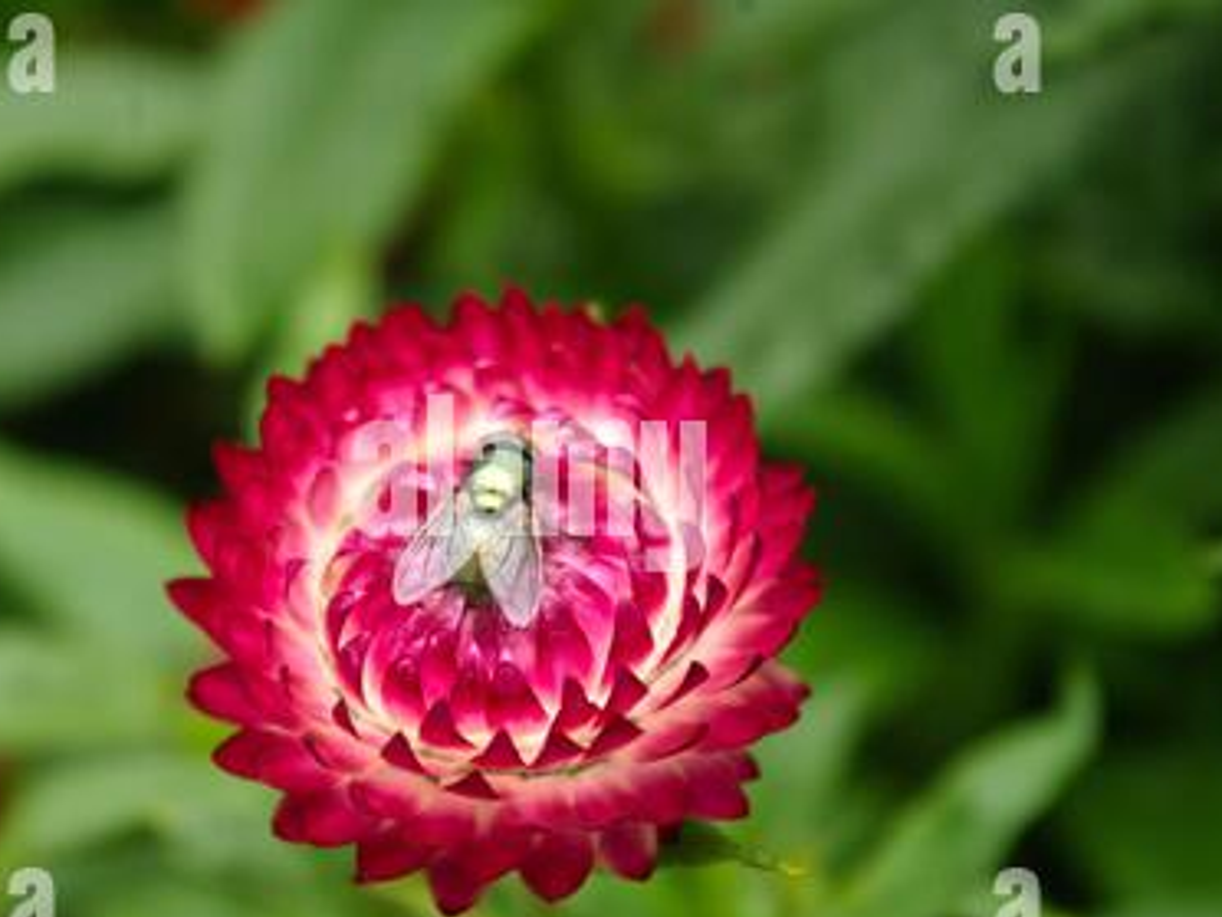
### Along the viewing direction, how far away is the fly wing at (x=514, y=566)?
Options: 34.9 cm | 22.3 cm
22.3 cm

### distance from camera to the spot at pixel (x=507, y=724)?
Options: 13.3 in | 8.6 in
8.6 in

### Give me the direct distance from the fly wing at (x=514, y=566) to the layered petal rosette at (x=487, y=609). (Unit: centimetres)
0.3 cm.

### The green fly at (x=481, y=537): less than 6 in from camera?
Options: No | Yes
No

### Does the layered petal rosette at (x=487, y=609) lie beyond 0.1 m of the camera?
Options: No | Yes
Yes

